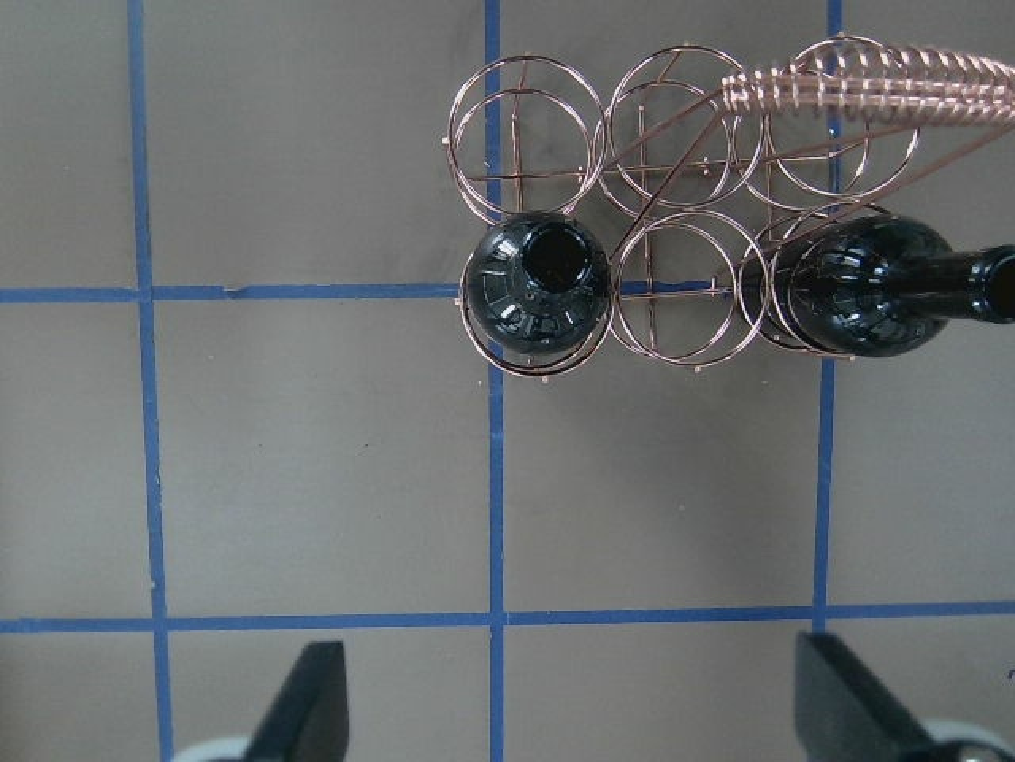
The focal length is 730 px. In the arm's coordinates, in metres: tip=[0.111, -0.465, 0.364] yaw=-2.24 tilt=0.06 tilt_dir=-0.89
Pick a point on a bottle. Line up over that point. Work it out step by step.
Bottle: at (536, 270)
Going straight down, the gripper lands at: (522, 444)
Gap right in the image: about -0.001 m
Gap up in the image: about 0.095 m
Image right, in the arm's axes = (cos(yaw), sin(yaw)) = (cos(-2.24), sin(-2.24)) = (-0.620, -0.784)
Image up, in the arm's axes = (-sin(yaw), cos(yaw)) = (0.784, -0.620)
Move = gap right * image right + gap up * image up = -0.001 * (-0.620, -0.784) + 0.095 * (0.784, -0.620) = (0.075, -0.058) m
New position = tip + move = (0.111, -0.465) + (0.075, -0.058) = (0.186, -0.523) m
Distance to move = sqrt(0.075^2 + (-0.058)^2) = 0.095 m
Lined up to begin with (within 0.02 m)? 0.095 >= 0.02, so no
